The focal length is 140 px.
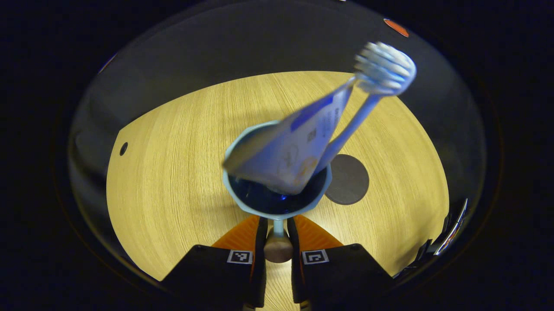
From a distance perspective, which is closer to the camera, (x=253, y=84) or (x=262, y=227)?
(x=262, y=227)

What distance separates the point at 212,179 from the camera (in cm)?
23.4

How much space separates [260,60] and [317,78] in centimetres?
19.5

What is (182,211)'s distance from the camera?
205mm

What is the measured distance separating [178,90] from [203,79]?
0.08 meters

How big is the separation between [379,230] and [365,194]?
9.8 cm

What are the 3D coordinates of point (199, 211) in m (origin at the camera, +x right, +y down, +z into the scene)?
(-0.140, 0.110, 0.207)

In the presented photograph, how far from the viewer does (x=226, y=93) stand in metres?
0.33

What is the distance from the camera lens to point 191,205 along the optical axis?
210 mm

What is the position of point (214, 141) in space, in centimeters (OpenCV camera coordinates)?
(-13.2, -4.1, 27.1)

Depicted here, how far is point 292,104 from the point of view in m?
0.31

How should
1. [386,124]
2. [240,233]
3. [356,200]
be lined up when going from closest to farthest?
[240,233] → [356,200] → [386,124]

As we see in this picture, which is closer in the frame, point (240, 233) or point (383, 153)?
point (240, 233)

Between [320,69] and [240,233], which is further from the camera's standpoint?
[320,69]

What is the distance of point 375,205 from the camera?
0.672 feet

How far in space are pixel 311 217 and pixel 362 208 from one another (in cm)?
10.1

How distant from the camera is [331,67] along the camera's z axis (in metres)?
0.33

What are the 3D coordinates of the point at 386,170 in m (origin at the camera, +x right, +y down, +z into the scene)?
(0.244, 0.032, 0.236)

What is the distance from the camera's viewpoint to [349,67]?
0.33 metres

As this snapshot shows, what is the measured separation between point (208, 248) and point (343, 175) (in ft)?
0.79

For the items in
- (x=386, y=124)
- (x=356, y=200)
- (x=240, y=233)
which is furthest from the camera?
(x=386, y=124)

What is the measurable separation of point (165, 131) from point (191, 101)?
0.417 ft

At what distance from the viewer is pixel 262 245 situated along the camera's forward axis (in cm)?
7.9
